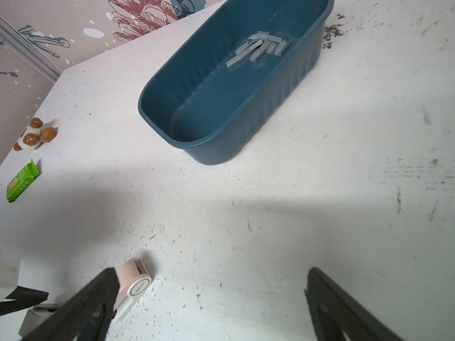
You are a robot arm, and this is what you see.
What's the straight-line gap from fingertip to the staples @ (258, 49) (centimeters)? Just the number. 31.6
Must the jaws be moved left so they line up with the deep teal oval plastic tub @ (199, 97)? Yes
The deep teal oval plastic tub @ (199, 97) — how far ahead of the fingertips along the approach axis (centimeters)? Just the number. 27.0
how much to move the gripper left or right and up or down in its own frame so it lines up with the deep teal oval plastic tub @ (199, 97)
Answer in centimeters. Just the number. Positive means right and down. [-1.7, -4.2]
